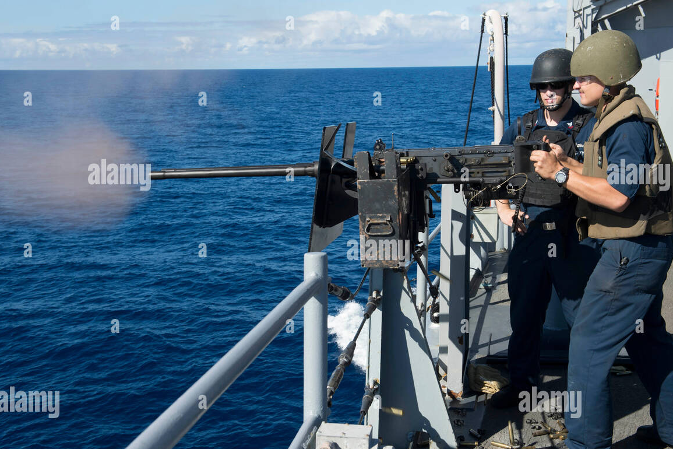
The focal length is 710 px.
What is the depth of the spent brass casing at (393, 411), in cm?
416.0
